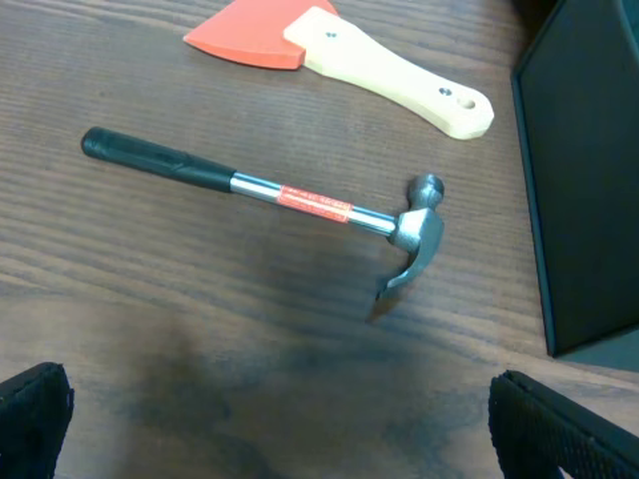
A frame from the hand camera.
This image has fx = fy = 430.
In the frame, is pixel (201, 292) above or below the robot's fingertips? In the frame, pixel (201, 292) is above the robot's fingertips.
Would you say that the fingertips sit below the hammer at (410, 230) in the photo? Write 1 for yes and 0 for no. 1.
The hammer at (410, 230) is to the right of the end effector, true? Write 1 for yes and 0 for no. 1
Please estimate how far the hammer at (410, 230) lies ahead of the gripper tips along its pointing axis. 0.11 m ahead.
